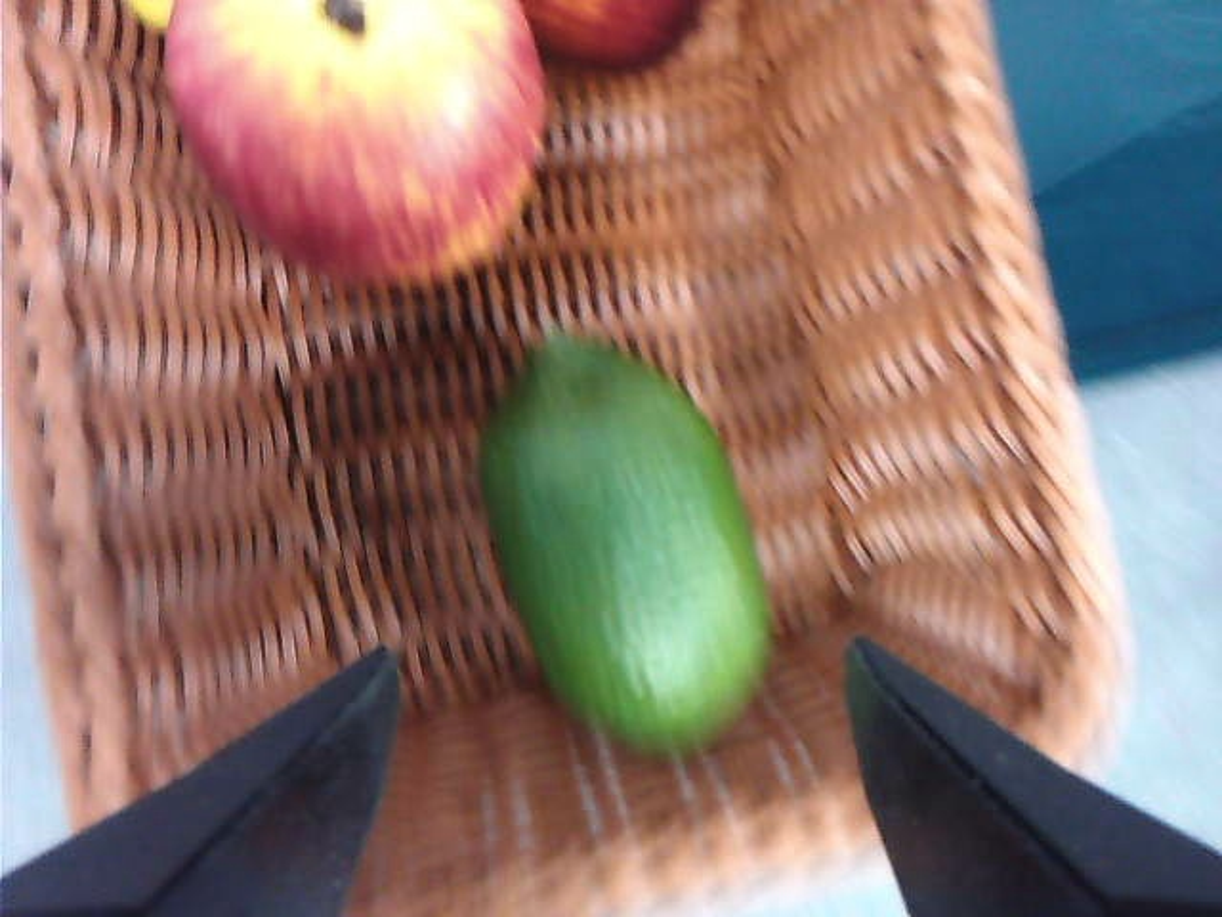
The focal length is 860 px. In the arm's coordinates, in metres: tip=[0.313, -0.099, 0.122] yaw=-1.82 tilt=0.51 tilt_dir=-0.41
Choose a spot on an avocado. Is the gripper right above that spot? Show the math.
Avocado: at (623, 543)
Spot straight below the gripper: (612, 648)
Offset right in the picture ~ 0.002 m
Offset up in the picture ~ 0.020 m
Picture right, in the arm's axes = (cos(yaw), sin(yaw)) = (cos(-1.82), sin(-1.82)) = (-0.247, -0.969)
Picture up, in the arm's axes = (-sin(yaw), cos(yaw)) = (0.969, -0.247)
Move = offset right * picture right + offset up * picture up = 0.002 * (-0.247, -0.969) + 0.020 * (0.969, -0.247) = (0.019, -0.007) m
Target = tip + move = (0.313, -0.099) + (0.019, -0.007) = (0.332, -0.106) m
Distance to move = sqrt(0.019**2 + (-0.007)**2) = 0.02025 m
Lined up (within 0.02 m)? 0.02025 >= 0.02, so no
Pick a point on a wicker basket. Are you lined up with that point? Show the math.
Wicker basket: at (900, 384)
Spot straight below the gripper: (612, 648)
Offset right in the picture ~ 0.067 m
Offset up in the picture ~ 0.057 m
Picture right, in the arm's axes = (cos(yaw), sin(yaw)) = (cos(-1.82), sin(-1.82)) = (-0.247, -0.969)
Picture up, in the arm's axes = (-sin(yaw), cos(yaw)) = (0.969, -0.247)
Move = offset right * picture right + offset up * picture up = 0.067 * (-0.247, -0.969) + 0.057 * (0.969, -0.247) = (0.039, -0.079) m
Target = tip + move = (0.313, -0.099) + (0.039, -0.079) = (0.352, -0.178) m
Distance to move = sqrt(0.039**2 + (-0.079)**2) = 0.088 m
Lined up (within 0.02 m)? 0.088 >= 0.02, so no
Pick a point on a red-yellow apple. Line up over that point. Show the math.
Red-yellow apple: at (354, 127)
Spot straight below the gripper: (612, 648)
Offset right in the picture ~ -0.046 m
Offset up in the picture ~ 0.091 m
Picture right, in the arm's axes = (cos(yaw), sin(yaw)) = (cos(-1.82), sin(-1.82)) = (-0.247, -0.969)
Picture up, in the arm's axes = (-sin(yaw), cos(yaw)) = (0.969, -0.247)
Move = offset right * picture right + offset up * picture up = -0.046 * (-0.247, -0.969) + 0.091 * (0.969, -0.247) = (0.100, 0.022) m
Target = tip + move = (0.313, -0.099) + (0.100, 0.022) = (0.413, -0.077) m
Distance to move = sqrt(0.100**2 + 0.022**2) = 0.102 m
Lined up already (within 0.02 m)? 0.102 >= 0.02, so no
